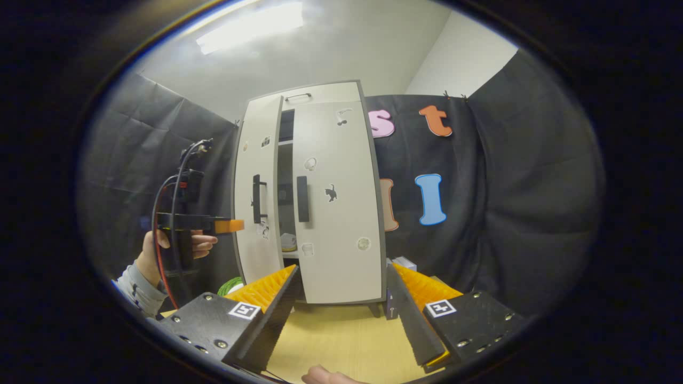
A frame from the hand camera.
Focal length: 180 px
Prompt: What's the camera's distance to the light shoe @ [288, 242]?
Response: 23.6 inches

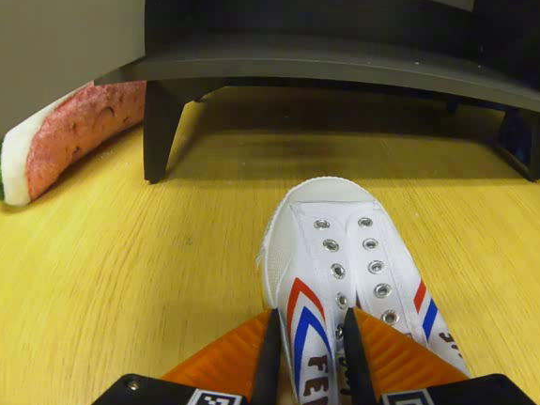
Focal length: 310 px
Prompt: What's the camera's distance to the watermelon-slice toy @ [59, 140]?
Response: 10.2 inches

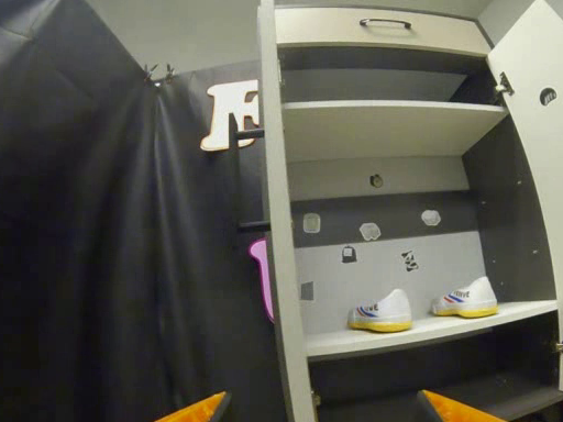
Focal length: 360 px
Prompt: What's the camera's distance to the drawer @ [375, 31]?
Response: 25.5 inches

